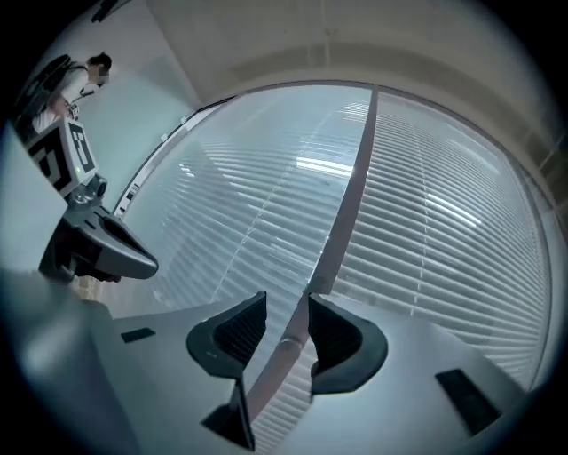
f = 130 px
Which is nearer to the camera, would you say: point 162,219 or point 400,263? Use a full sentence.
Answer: When point 162,219 and point 400,263 are compared by distance to the camera, the closer is point 400,263.
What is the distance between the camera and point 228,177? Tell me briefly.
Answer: Point 228,177 is at a depth of 36.3 centimetres.
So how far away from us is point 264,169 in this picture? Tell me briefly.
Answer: The depth of point 264,169 is 33.7 centimetres.
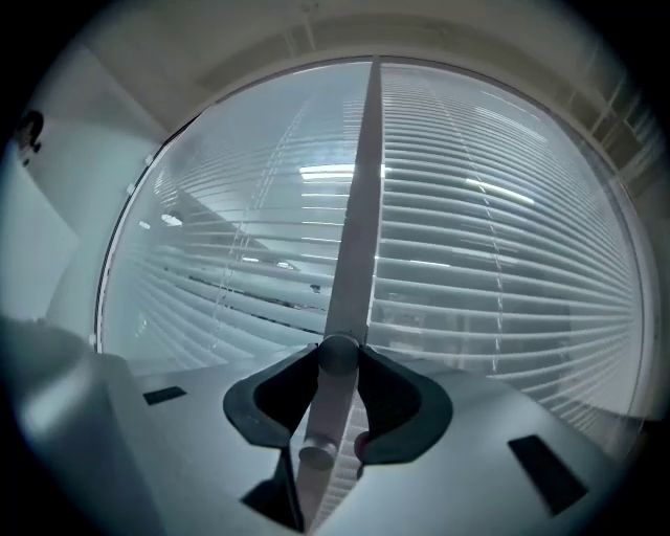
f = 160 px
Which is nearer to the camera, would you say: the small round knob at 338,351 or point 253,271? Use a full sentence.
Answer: When the small round knob at 338,351 and point 253,271 are compared by distance to the camera, the closer is the small round knob at 338,351.
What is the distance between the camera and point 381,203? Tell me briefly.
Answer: Point 381,203 is at a depth of 15.5 centimetres.
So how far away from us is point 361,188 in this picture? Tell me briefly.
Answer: The depth of point 361,188 is 16.3 centimetres.
